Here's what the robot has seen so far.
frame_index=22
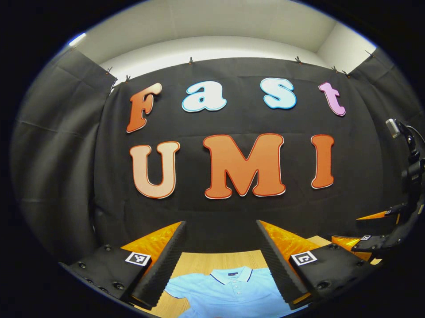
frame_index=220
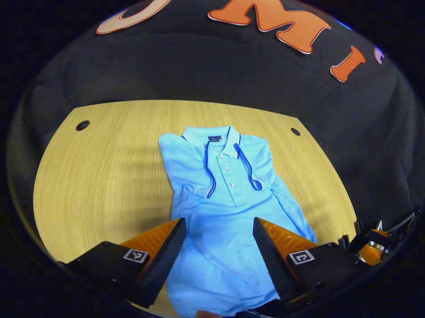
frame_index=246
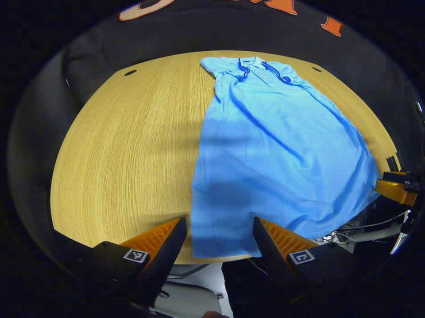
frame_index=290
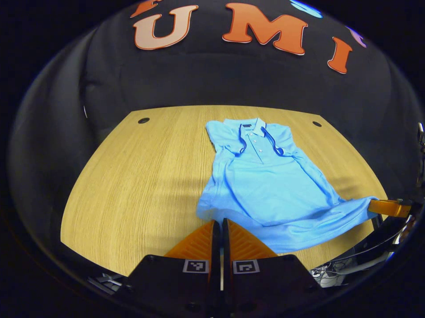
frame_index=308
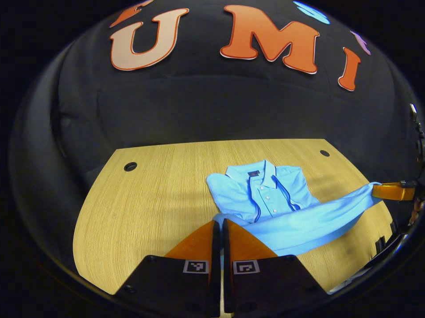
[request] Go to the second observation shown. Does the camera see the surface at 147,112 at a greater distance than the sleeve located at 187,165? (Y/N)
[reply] Y
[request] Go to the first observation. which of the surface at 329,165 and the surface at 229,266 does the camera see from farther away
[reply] The surface at 329,165
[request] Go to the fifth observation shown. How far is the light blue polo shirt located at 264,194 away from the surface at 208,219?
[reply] 17.7 cm
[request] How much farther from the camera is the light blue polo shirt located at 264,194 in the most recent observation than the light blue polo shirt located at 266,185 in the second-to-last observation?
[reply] 6.0 cm
